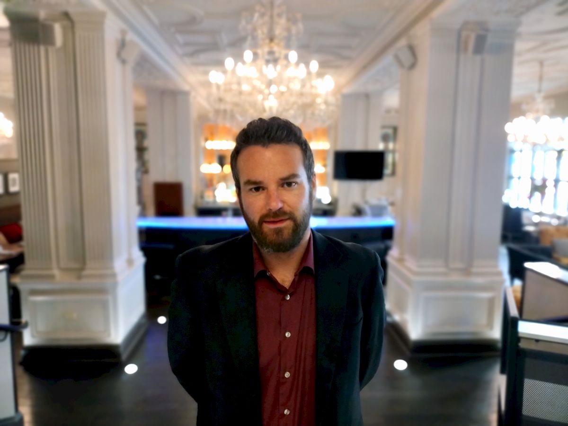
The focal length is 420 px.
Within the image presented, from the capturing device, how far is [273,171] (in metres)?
1.22

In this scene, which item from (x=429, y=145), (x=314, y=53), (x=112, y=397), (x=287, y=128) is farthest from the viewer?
(x=314, y=53)

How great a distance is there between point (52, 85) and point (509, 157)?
1259 cm

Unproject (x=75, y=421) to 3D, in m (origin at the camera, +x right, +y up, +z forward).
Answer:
(-1.63, -1.62, 3.25)

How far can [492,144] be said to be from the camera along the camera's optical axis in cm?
425

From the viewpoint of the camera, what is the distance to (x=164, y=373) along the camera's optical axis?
13.1 ft

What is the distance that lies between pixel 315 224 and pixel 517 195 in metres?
8.64

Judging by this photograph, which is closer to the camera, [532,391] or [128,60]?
[532,391]

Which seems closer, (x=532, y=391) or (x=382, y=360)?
(x=532, y=391)

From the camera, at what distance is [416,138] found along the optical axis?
442 cm

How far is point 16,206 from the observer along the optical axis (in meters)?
9.55

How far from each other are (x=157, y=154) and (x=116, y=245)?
540cm

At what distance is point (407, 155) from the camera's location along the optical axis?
472cm

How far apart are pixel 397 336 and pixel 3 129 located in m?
8.03

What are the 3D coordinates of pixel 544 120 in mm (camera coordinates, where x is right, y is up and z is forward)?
(5569, 1981, 8953)

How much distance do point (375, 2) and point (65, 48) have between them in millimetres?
3147

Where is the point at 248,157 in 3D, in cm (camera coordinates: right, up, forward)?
(-10, 16, 124)

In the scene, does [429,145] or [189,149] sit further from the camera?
[189,149]

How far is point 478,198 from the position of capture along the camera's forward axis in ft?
14.2

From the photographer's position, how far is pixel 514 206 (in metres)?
12.5

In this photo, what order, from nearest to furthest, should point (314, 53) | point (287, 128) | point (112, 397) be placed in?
1. point (287, 128)
2. point (112, 397)
3. point (314, 53)

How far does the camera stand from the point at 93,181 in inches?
161

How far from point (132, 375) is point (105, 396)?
38cm
